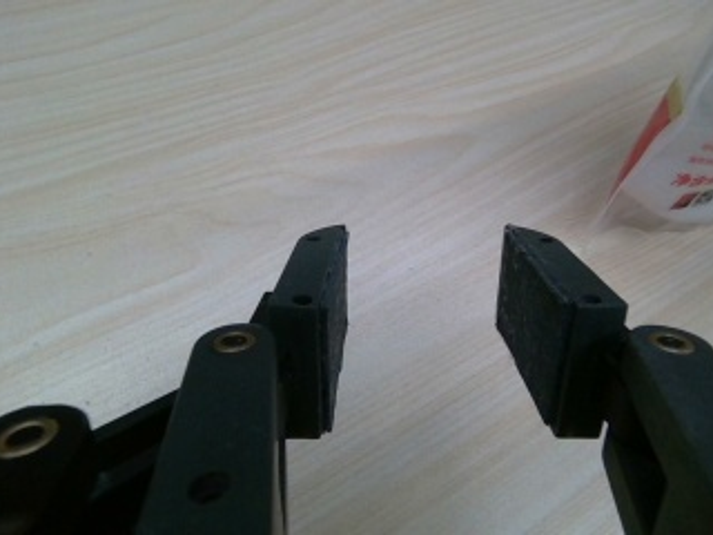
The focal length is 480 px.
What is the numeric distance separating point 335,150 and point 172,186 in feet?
0.21

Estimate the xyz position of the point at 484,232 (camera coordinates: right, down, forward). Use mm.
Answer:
(49, -13, 182)

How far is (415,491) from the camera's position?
0.13 metres

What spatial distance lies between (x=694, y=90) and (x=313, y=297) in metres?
0.13

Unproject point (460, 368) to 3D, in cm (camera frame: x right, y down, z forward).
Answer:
(3.3, 3.2, 15.3)

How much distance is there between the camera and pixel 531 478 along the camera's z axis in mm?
136

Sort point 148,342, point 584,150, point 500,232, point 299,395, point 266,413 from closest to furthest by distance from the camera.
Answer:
point 266,413 < point 299,395 < point 148,342 < point 500,232 < point 584,150

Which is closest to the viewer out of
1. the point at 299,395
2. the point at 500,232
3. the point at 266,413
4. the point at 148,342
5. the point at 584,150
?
the point at 266,413

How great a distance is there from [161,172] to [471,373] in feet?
0.45

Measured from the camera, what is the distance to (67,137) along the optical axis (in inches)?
7.67

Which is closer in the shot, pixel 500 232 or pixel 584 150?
pixel 500 232

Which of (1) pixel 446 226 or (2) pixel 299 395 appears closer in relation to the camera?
(2) pixel 299 395

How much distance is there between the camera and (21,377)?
145 millimetres

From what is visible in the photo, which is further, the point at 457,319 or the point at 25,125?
the point at 25,125

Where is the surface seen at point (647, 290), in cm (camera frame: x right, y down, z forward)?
(10.9, 0.9, 17.3)

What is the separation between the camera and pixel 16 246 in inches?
6.62

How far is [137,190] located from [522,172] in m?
0.15

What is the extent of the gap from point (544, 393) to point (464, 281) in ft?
0.29

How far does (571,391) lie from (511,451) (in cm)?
6.9

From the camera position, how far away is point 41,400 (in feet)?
0.47

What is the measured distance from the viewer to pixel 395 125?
21.0 centimetres

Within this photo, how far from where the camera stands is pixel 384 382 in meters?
0.15

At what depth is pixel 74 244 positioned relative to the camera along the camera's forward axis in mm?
170
